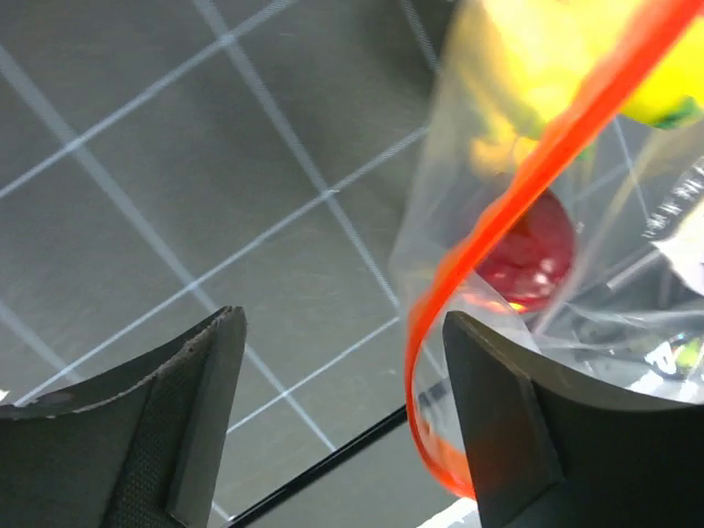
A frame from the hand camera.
The image puts point (625, 292) at a depth of 35.5 cm.
In this photo, of point (586, 180) and point (486, 471), the one closer to the camera is point (486, 471).
Looking at point (683, 484) and point (284, 399), what sits nearer the lens is point (683, 484).
From point (486, 471) to point (586, 180) it is 28.6 cm.
The z-distance from the camera to point (469, 384) is 11.9 cm.
The depth of point (277, 248) is 29.2 cm.
